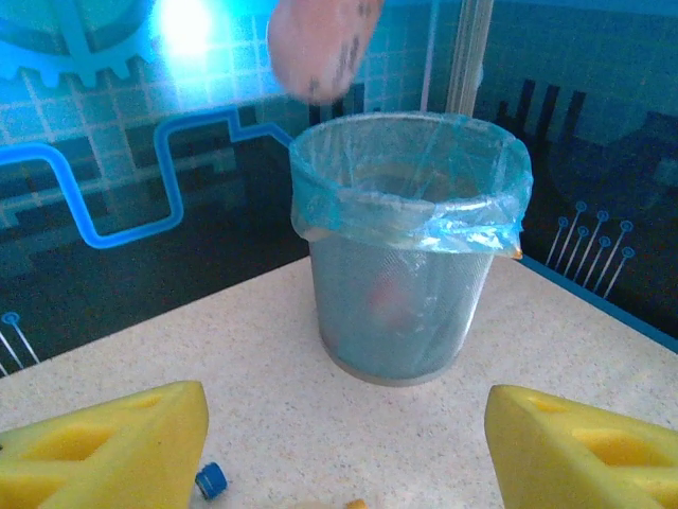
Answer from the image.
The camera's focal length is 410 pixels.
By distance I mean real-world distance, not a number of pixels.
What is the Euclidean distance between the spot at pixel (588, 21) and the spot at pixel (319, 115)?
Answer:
Estimated: 40.9 centimetres.
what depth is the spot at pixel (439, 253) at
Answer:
It's roughly 39.8 centimetres from the lens.
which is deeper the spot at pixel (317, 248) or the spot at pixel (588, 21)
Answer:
The spot at pixel (588, 21) sits farther back.
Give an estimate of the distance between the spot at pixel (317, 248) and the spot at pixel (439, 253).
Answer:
About 13.4 centimetres.
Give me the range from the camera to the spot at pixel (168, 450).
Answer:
It's 7.6 centimetres away.
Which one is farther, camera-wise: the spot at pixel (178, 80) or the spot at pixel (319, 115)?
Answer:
The spot at pixel (319, 115).
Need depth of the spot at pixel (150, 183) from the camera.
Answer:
54.6 centimetres from the camera.
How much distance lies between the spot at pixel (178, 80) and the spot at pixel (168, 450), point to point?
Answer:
roughly 52.5 centimetres
